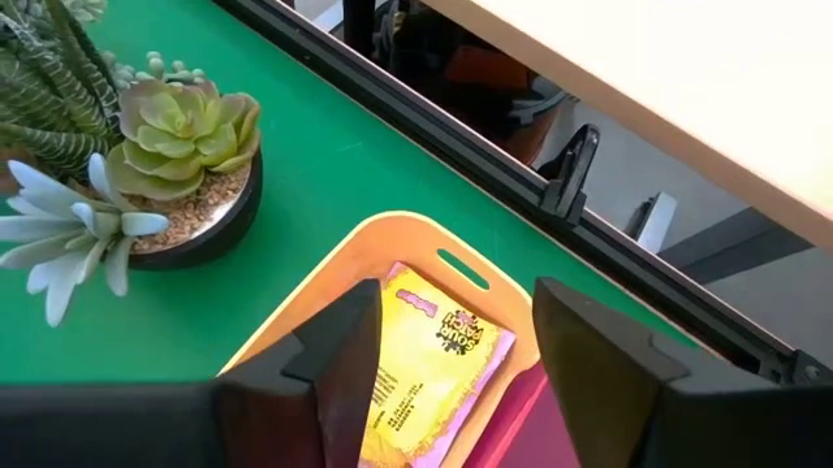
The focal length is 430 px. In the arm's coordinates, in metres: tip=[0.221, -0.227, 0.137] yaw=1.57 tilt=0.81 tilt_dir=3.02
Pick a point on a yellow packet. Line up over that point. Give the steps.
Yellow packet: at (430, 371)
Spot straight below the gripper: (410, 372)
Offset right in the picture ≈ 0.009 m
Offset up in the picture ≈ 0.001 m
Picture right, in the arm's axes = (cos(yaw), sin(yaw)) = (cos(1.57), sin(1.57)) = (0.001, 1.000)
Picture up, in the arm's axes = (-sin(yaw), cos(yaw)) = (-1.000, 0.001)
Move = offset right × picture right + offset up × picture up = 0.009 × (0.001, 1.000) + 0.001 × (-1.000, 0.001) = (-0.001, 0.009) m
Goal = tip + move = (0.221, -0.227) + (-0.001, 0.009) = (0.220, -0.218) m
Length of the move = √((-0.001)² + 0.009²) = 0.009 m
Lined up already (within 0.02 m)? 0.009 < 0.02, so yes
